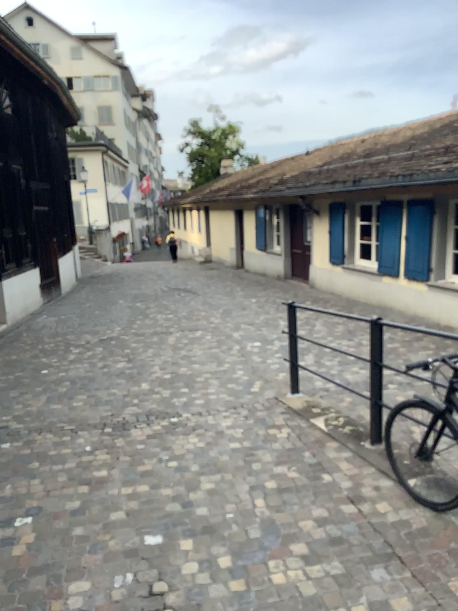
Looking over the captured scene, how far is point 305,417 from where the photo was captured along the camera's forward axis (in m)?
4.47

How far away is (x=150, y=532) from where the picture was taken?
279 centimetres

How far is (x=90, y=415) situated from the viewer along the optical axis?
15.4 ft

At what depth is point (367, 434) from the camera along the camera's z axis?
3906 mm

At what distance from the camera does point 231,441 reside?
402 cm

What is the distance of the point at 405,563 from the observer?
2.43m

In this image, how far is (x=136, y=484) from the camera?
3342 millimetres

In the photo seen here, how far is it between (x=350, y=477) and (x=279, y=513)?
0.65 m

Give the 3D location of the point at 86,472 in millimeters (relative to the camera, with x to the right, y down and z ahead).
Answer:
(-1004, 1227, 3535)

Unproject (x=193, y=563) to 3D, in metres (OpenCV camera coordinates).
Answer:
(-0.17, 1.32, 2.51)

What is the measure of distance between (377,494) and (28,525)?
6.85 feet

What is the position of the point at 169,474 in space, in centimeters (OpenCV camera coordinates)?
(-41, 122, 347)

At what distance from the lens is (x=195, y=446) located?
394 centimetres

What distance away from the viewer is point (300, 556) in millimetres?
2525

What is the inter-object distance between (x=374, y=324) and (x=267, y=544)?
5.37ft
